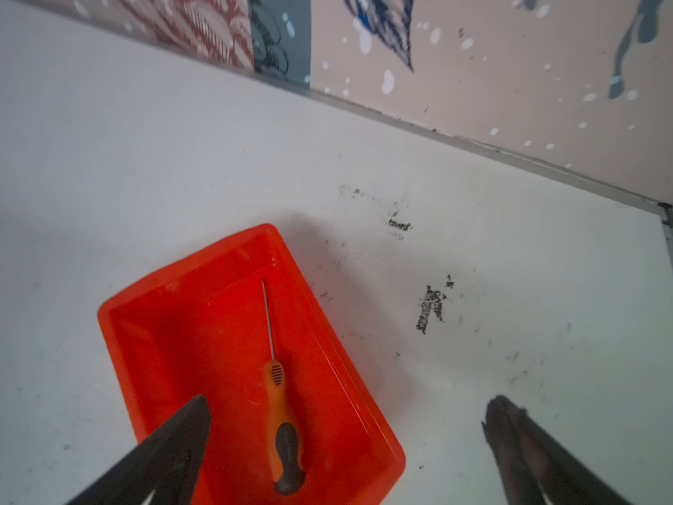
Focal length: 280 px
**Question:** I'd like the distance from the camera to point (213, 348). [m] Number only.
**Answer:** 0.245

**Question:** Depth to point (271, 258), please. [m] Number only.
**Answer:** 0.271

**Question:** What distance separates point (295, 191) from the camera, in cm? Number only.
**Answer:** 32.3

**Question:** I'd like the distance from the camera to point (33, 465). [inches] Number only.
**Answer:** 8.3

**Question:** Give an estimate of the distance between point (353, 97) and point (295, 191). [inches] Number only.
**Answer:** 7.1

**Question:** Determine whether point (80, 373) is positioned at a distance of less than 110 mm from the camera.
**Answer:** Nope.

